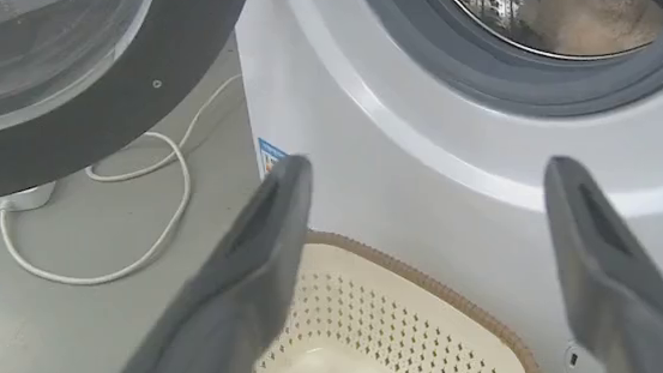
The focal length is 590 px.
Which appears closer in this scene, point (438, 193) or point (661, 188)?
point (661, 188)

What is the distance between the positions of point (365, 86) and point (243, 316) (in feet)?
1.65

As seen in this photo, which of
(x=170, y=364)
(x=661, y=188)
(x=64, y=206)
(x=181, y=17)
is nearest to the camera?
(x=170, y=364)

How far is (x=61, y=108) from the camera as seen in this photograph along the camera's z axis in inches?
19.80

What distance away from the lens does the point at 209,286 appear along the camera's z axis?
8.6 cm

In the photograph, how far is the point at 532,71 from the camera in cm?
46.7

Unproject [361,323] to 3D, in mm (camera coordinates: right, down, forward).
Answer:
(32, 144, 637)

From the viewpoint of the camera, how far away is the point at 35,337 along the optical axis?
0.73 meters

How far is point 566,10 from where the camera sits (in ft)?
1.90

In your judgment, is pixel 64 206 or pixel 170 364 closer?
pixel 170 364

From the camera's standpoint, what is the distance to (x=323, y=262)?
61.1cm

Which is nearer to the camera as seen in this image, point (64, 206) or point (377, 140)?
point (377, 140)

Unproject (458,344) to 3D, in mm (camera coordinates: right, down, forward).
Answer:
(119, 149, 555)

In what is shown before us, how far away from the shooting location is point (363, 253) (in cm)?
58.5

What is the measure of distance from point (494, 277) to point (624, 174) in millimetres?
185

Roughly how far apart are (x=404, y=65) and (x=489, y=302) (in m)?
0.25

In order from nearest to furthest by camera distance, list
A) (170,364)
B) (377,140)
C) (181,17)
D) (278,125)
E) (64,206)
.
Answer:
1. (170,364)
2. (181,17)
3. (377,140)
4. (278,125)
5. (64,206)

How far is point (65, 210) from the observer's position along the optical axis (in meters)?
0.89

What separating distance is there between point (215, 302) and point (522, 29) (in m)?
0.69

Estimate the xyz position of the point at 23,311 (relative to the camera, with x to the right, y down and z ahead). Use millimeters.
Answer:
(-367, 148, 763)

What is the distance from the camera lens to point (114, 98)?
1.703ft

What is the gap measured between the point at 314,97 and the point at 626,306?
21.94 inches

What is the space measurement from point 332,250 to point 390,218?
76 millimetres
